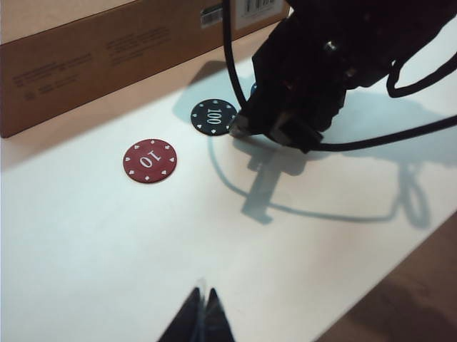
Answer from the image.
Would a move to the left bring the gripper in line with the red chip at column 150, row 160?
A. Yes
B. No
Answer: A
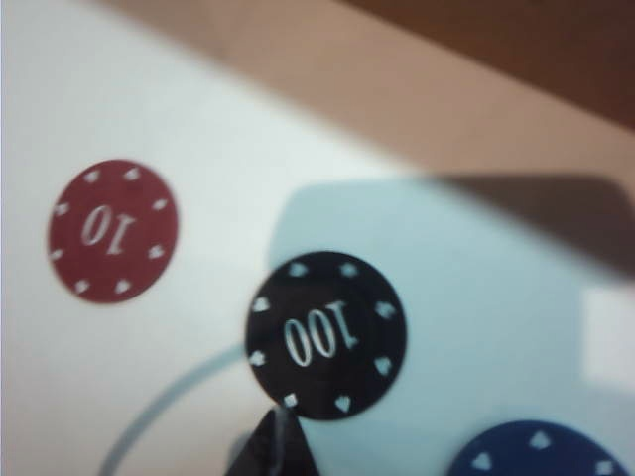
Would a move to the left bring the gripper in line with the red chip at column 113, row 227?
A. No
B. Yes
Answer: B
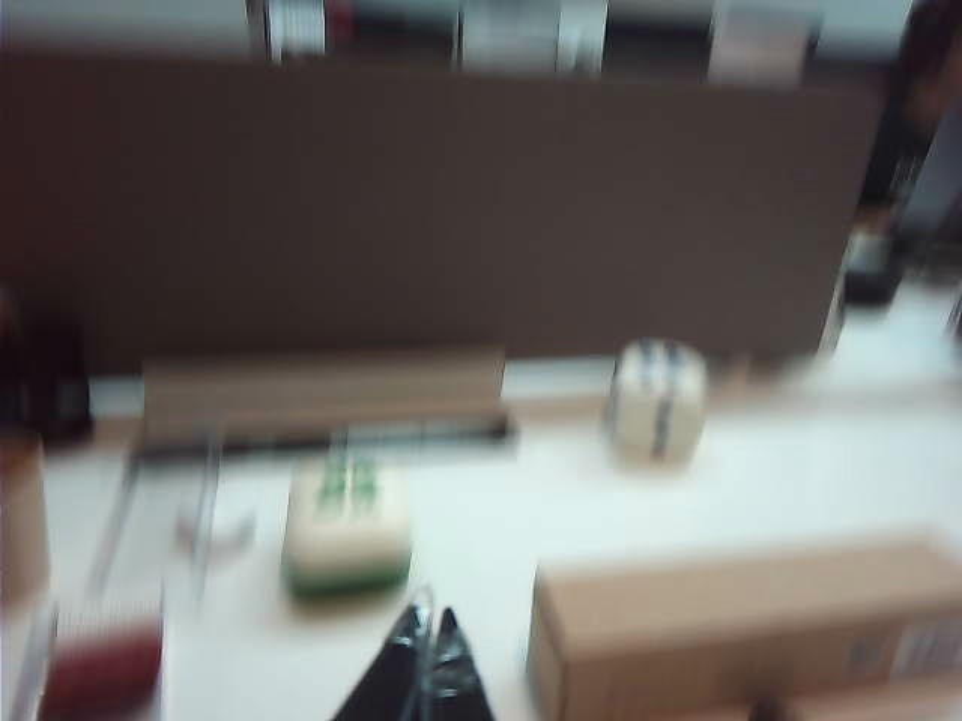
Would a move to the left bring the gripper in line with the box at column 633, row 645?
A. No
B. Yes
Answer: A
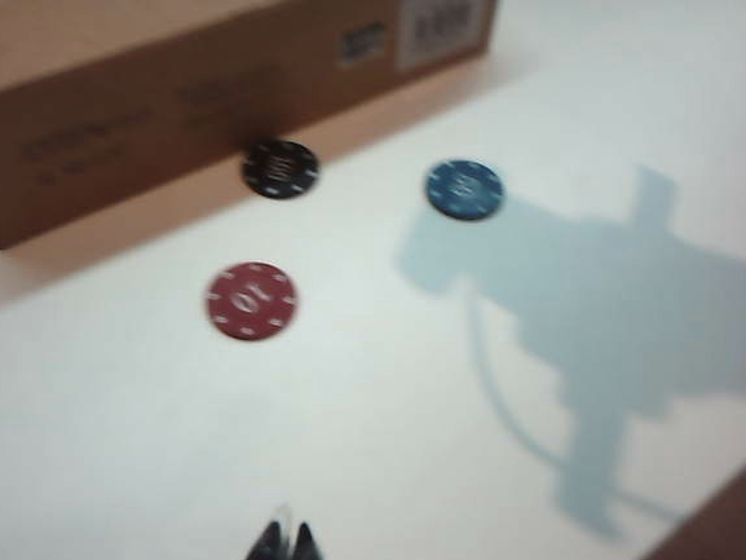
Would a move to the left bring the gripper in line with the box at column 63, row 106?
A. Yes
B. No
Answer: A
